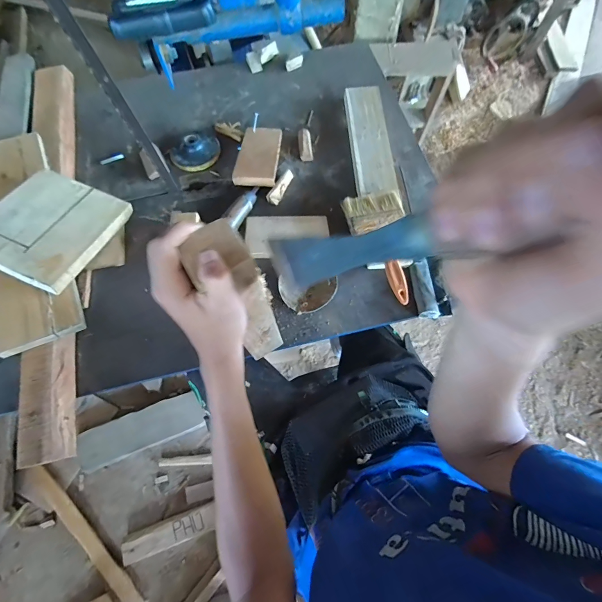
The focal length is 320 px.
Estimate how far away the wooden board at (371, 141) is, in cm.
58.8
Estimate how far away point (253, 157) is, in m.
0.572
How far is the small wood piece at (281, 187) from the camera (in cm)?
56.3
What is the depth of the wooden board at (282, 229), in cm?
51.9
